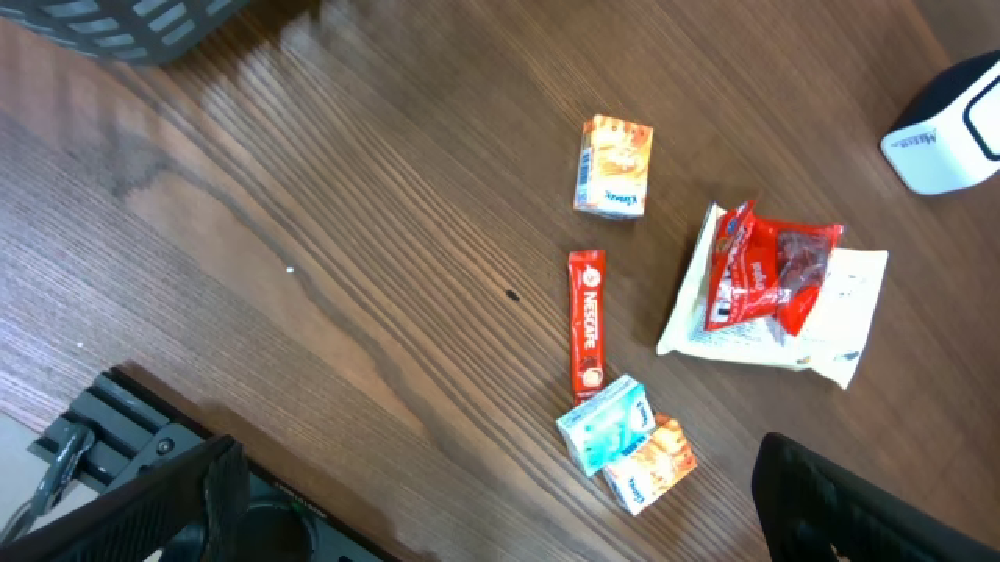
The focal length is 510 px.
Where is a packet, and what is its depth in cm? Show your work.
Pixel: (613, 172)
Endpoints: (608, 215), (620, 119)
Size in the image = sqrt((620 - 608)^2 + (215 - 119)^2) = 97 px
Real size ≈ 7.7 cm
Distance from the camera = focal length * real size / size in the image = 510 * 7.7 / 97 = 40.5 cm
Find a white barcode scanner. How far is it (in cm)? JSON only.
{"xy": [942, 141], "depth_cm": 47.5}
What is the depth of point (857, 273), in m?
0.461
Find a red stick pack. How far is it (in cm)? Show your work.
Pixel: (585, 259)
Endpoints: (587, 250), (587, 397)
Size in the image = 397 - 250 = 147 px
Real size ≈ 12.2 cm
Distance from the camera = focal length * real size / size in the image = 510 * 12.2 / 147 = 42.3 cm
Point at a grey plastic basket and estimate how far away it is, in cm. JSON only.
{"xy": [141, 32], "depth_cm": 26.7}
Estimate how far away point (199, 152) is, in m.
0.338
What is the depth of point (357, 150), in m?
0.368
